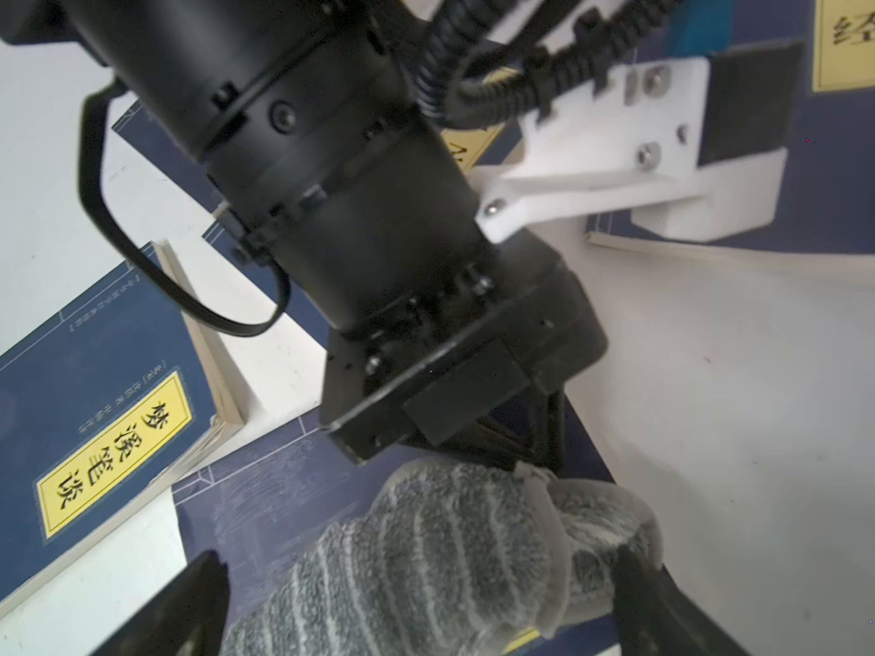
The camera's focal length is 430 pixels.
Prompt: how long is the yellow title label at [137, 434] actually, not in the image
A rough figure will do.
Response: 10 cm.

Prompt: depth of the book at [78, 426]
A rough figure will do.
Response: 24 cm.

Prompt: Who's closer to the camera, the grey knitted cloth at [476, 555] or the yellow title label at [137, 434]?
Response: The grey knitted cloth.

